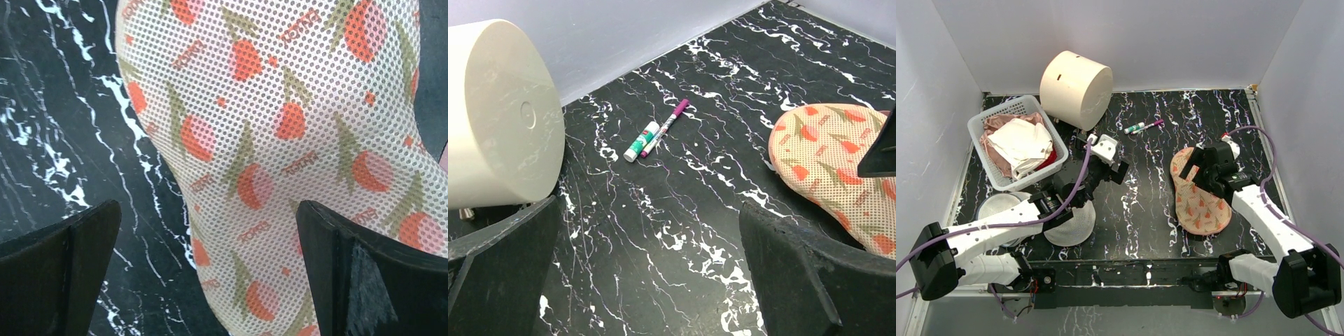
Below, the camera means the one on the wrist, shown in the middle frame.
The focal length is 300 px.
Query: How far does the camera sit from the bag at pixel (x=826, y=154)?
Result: 397 millimeters
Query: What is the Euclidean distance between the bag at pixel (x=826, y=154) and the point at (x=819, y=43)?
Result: 327 millimeters
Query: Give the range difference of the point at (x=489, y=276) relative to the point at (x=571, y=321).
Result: -275 millimeters
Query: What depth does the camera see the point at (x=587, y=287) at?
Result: 381 millimeters
